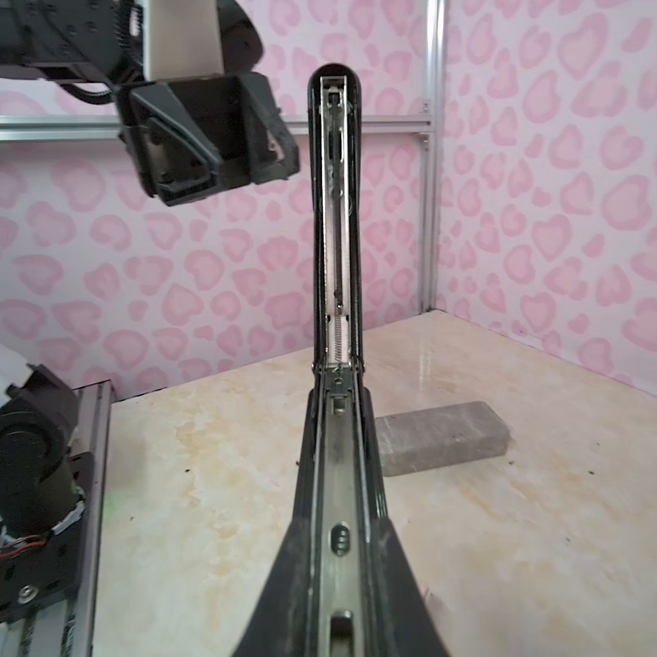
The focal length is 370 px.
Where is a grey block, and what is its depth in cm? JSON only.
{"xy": [441, 434], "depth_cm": 42.9}
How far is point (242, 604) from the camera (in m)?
0.308
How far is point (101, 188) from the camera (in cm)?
59.4
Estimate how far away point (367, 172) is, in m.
0.803
